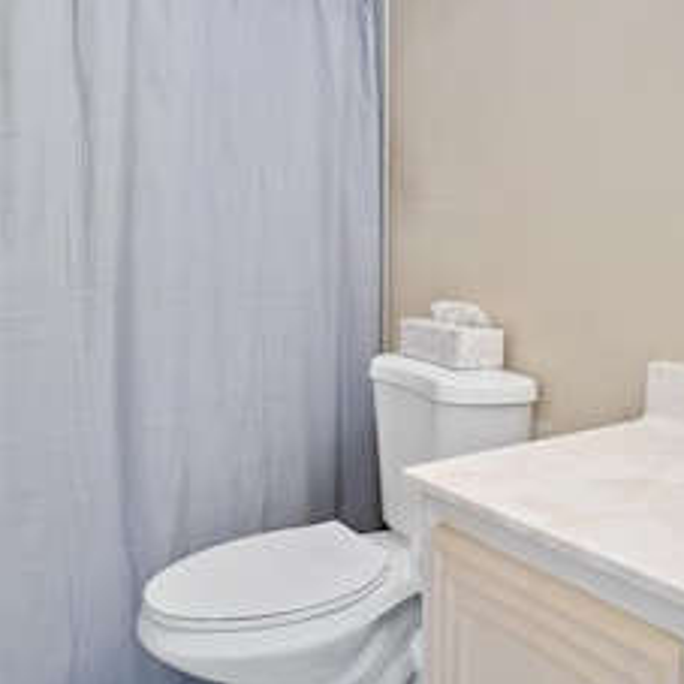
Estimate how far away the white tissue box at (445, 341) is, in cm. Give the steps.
Endpoints: (398, 338), (505, 351)
Physical span ≈ 22.8 cm
Span in the image = √((505 - 398)² + (351 - 338)²) = 108 px
Focal length ≈ 840 px
Depth = focal length × physical span / span in the image = 840 × 22.8 / 108 = 177.3 cm
